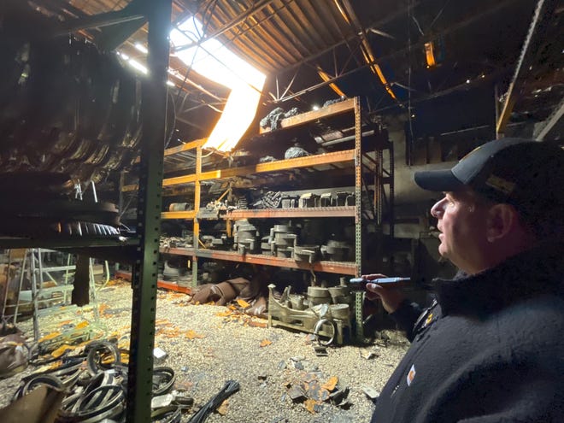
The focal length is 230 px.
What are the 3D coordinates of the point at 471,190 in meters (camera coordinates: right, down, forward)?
(0.60, -0.07, 0.73)

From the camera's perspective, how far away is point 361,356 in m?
2.75

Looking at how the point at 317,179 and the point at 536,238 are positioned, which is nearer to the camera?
the point at 536,238

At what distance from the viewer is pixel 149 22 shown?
1056 mm

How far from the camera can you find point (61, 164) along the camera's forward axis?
113cm

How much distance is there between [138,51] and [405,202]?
5.78 meters

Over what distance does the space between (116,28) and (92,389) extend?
2775 millimetres

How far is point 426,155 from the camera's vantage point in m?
5.06

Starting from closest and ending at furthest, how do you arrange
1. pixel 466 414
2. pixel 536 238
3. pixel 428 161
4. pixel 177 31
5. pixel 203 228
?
pixel 466 414 < pixel 536 238 < pixel 177 31 < pixel 428 161 < pixel 203 228

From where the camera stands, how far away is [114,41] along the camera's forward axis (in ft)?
3.94

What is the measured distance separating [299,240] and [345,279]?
38.8 inches

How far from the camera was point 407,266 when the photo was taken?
15.2ft

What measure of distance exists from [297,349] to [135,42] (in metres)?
4.80

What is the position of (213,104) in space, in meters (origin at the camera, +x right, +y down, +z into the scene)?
(-1.51, -2.34, 5.05)

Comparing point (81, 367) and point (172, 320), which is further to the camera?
point (172, 320)

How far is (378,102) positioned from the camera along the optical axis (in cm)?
521

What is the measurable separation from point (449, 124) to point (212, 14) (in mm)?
5020

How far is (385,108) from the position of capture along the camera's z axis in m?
5.19

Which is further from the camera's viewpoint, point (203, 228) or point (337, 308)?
point (203, 228)

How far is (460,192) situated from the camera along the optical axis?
765 mm

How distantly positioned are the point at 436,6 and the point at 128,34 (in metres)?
4.41

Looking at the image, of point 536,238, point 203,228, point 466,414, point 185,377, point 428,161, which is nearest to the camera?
point 466,414

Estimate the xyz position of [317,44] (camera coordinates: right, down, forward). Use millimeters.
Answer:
(548, -2576, 3562)
